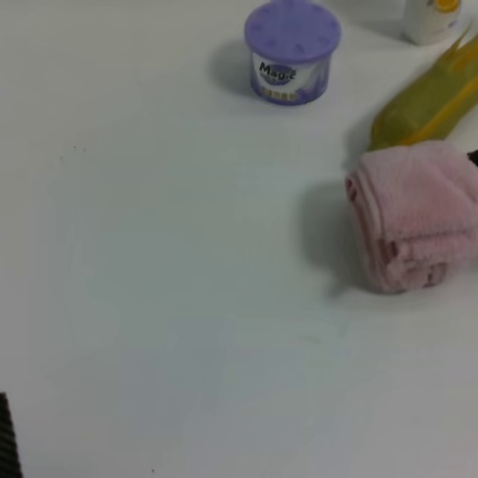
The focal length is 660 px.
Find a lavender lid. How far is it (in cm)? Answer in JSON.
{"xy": [287, 31], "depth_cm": 51.0}
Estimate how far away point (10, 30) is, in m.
0.605
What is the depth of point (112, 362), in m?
0.420
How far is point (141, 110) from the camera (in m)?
0.545
